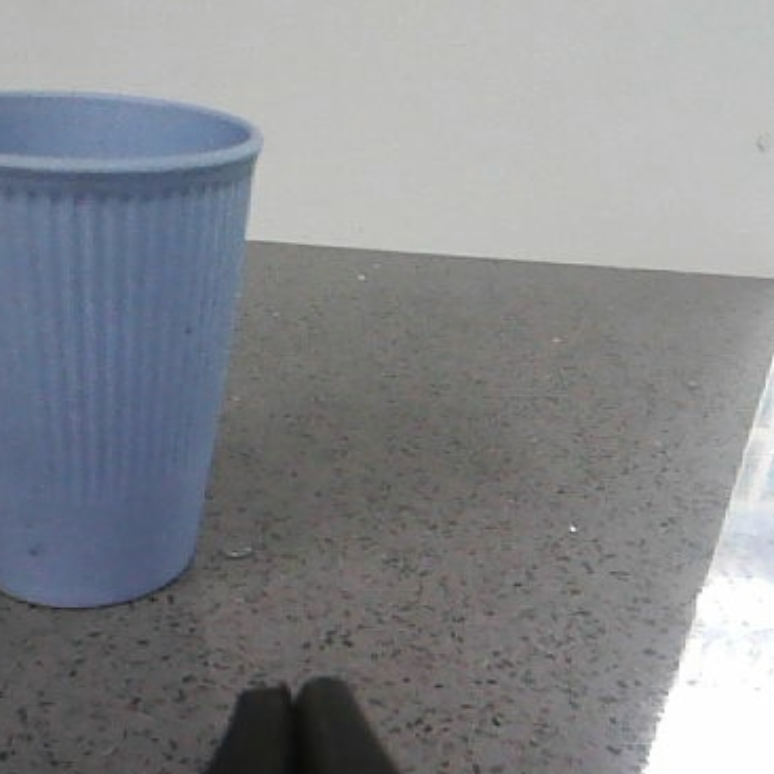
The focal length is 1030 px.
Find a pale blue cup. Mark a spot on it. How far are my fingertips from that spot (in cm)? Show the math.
Where the fingertips would meet: pixel (311, 760), depth ~ 11.7 cm
Pale blue cup: pixel (70, 344), depth ~ 20.8 cm
Forward = object depth - fingertip depth = 20.8 - 11.7 = 9.1 cm
Right of the fingertips ~ -4.8 cm
Down from the fingertips ~ -5.9 cm
Total distance = sqrt(forward**2 + right**2 + down**2) = sqrt(9.1**2 + (-4.8)**2 + (-5.9)**2) = 11.9 cm
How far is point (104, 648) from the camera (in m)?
0.236
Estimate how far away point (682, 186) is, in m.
0.518
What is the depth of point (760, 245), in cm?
53.0
